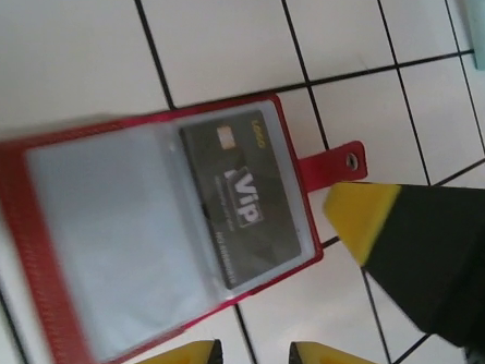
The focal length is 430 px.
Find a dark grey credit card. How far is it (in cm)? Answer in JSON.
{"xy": [231, 157], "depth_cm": 22.6}
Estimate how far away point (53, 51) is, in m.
0.19
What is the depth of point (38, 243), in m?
0.17
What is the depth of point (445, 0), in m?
0.39
